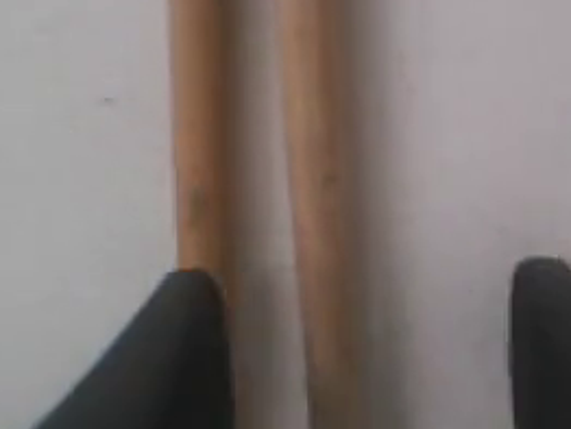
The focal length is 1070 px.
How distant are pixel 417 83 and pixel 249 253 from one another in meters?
0.032

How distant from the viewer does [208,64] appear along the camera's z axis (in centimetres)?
13.6

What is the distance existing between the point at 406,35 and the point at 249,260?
0.119 feet

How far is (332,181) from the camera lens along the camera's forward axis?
13.2 centimetres

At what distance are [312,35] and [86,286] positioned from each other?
49mm

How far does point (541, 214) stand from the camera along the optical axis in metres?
0.140

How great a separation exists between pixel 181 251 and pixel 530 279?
4.5 cm

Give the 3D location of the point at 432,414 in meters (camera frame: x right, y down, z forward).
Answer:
(0.020, 0.027, 0.149)

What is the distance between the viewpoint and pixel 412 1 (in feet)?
0.447

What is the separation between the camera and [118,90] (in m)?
0.144

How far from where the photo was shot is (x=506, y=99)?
0.452ft

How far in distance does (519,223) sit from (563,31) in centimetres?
2.6

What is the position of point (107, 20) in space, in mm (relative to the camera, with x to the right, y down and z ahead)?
(-24, -26, 143)

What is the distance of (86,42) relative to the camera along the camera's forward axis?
14.4 centimetres

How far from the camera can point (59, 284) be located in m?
0.151

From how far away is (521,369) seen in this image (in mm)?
105

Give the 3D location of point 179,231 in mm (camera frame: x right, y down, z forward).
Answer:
(-14, 2, 141)

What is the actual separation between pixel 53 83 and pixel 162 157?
0.71 inches
